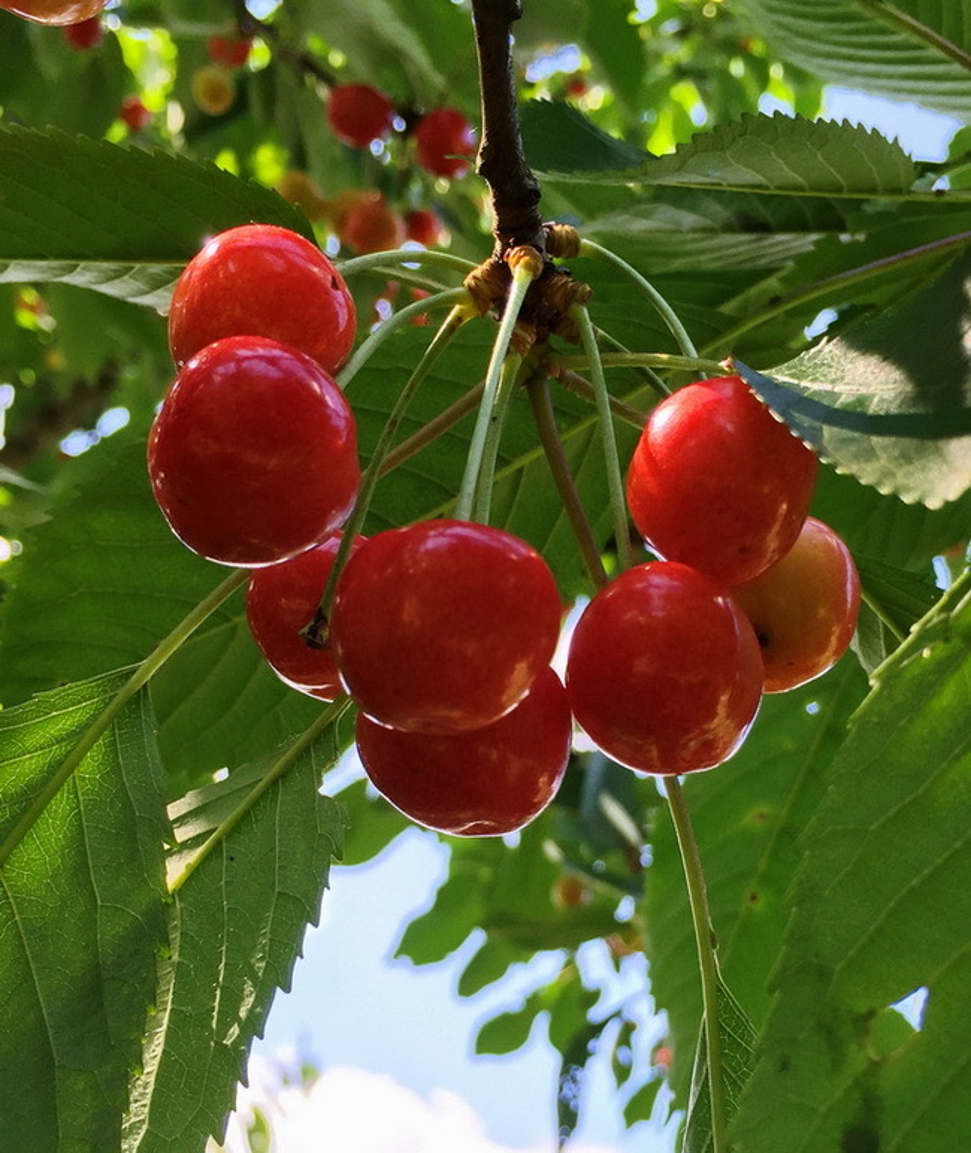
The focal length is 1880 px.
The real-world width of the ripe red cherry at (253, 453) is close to 2.1 centimetres.
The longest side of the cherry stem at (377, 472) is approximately 3.9 centimetres.
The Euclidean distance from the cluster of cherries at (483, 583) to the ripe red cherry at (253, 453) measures 2.4 centimetres.
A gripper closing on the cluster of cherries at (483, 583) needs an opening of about 6.6 centimetres.
